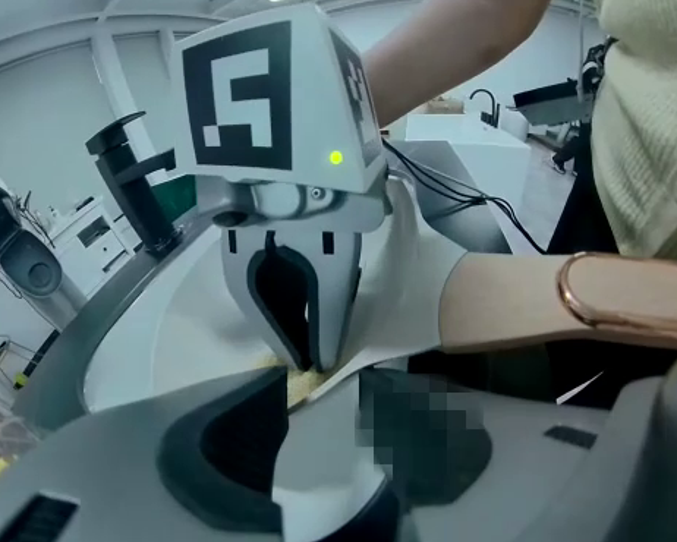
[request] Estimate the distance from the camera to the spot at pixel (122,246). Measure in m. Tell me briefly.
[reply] Estimated at 1.504 m.
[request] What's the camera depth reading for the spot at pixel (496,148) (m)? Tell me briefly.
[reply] About 1.066 m.
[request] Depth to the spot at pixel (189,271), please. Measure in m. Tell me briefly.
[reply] About 0.264 m from the camera.
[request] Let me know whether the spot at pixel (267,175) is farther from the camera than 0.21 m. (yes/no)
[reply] No
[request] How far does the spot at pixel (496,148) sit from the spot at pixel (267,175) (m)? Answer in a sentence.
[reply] The distance is about 1.534 m.
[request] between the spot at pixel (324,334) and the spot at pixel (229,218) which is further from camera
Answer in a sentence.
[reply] The spot at pixel (324,334) is more distant.
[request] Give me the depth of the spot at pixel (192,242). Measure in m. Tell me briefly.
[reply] Depth: 0.282 m.
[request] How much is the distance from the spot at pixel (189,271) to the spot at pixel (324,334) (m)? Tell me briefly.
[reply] Approximately 0.234 m.
